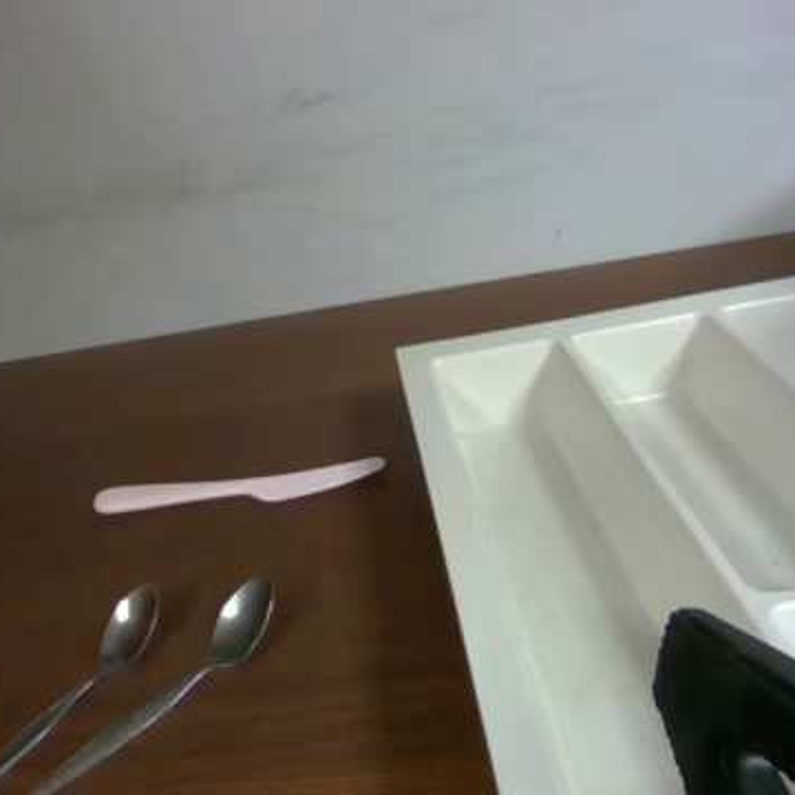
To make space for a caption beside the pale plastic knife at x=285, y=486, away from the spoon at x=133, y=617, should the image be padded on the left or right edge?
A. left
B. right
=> B
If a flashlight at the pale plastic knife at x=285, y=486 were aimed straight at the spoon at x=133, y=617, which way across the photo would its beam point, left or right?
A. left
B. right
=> A
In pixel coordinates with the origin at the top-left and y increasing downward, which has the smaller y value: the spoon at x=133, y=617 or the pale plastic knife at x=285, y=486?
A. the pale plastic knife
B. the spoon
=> A
